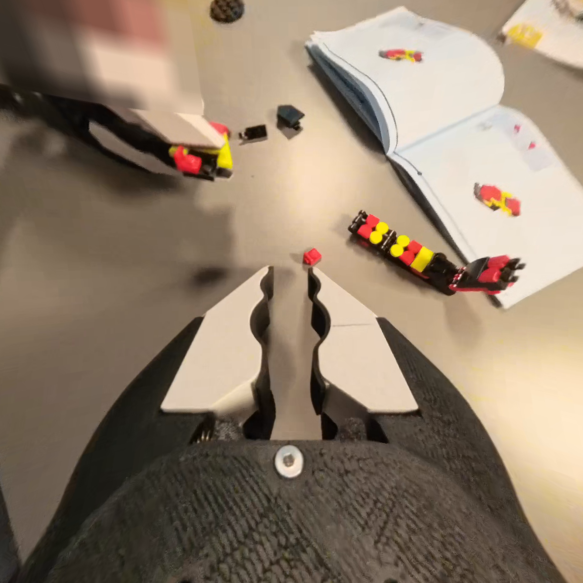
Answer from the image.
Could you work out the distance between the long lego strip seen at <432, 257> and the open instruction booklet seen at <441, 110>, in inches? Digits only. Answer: 4.7
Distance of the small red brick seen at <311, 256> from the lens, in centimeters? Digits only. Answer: 16.2
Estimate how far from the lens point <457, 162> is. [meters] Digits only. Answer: 0.177
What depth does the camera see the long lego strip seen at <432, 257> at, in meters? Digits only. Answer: 0.152
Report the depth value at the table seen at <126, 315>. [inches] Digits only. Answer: 6.4
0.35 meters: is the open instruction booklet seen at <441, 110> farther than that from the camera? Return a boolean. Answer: false
